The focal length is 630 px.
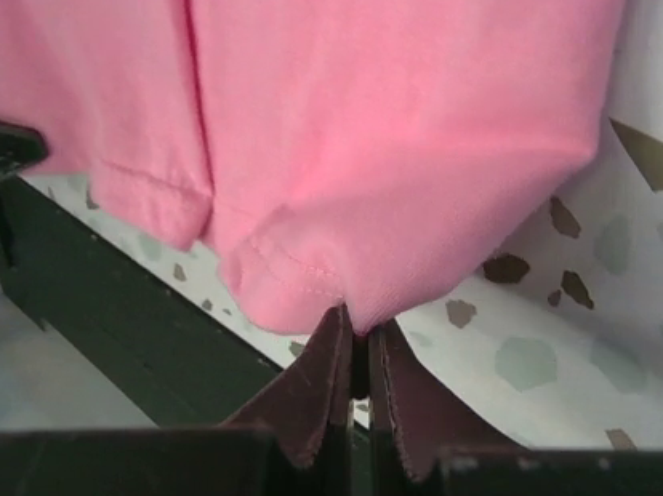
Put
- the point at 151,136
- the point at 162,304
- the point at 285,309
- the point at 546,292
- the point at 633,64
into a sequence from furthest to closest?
the point at 162,304, the point at 151,136, the point at 285,309, the point at 546,292, the point at 633,64

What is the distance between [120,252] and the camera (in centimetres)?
32.4

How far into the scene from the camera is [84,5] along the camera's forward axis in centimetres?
22.9

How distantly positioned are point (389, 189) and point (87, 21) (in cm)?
14.7

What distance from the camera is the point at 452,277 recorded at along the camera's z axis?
13.8cm

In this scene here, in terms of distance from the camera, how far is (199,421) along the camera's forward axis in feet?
1.074

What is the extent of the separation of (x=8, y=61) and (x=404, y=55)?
18.2 centimetres

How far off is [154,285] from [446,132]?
0.664 feet

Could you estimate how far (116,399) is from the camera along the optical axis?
1.345 ft

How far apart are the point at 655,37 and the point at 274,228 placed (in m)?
0.109

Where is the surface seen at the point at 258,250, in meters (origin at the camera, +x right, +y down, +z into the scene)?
(-0.021, 0.001, 0.187)

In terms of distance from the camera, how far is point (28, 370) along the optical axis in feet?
1.774

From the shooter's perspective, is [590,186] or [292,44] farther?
[292,44]

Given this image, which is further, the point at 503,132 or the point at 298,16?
the point at 298,16

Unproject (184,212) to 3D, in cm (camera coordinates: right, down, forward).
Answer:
(-5.4, -1.3, 23.6)

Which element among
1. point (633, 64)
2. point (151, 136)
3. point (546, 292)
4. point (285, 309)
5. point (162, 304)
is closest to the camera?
point (633, 64)

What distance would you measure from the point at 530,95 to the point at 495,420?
100 mm

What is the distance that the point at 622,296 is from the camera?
0.451ft

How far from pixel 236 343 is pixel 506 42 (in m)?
0.186

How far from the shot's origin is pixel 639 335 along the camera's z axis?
0.138 m

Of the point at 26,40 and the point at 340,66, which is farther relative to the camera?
the point at 26,40

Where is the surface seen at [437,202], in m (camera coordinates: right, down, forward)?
(0.024, -0.010, 0.139)

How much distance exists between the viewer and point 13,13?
0.810 ft
